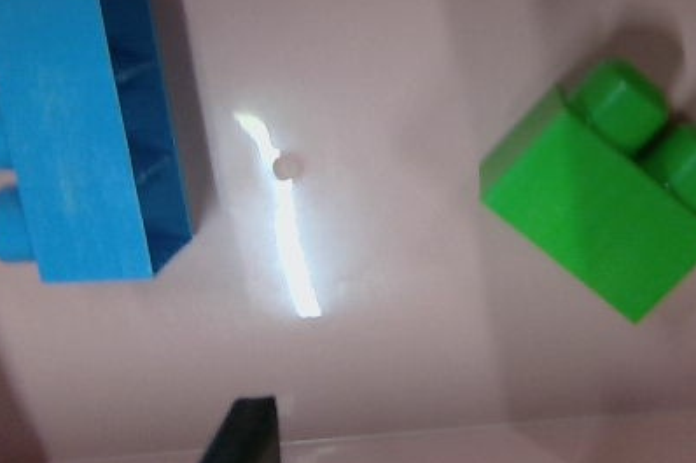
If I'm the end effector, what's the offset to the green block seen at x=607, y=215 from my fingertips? Right 3.0 cm; up 2.4 cm; forward 7.8 cm
